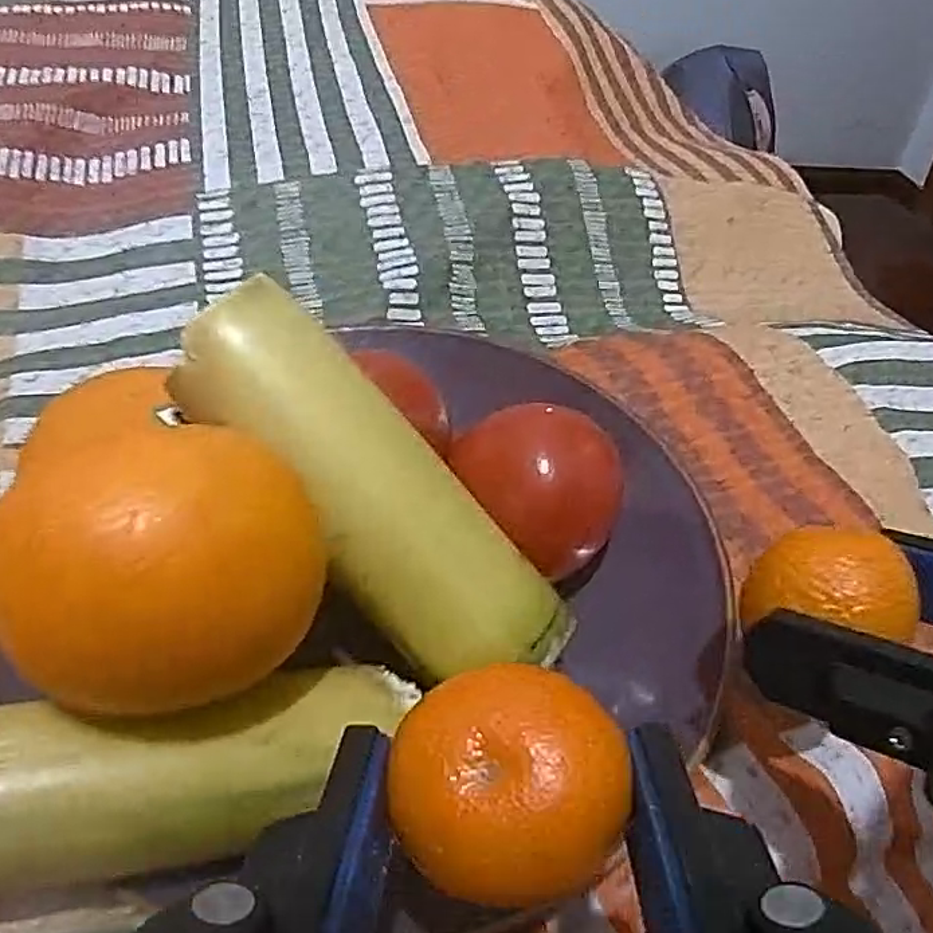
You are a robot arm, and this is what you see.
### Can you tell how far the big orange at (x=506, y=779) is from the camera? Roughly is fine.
approximately 10 cm

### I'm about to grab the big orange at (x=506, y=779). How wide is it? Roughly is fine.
approximately 3 cm

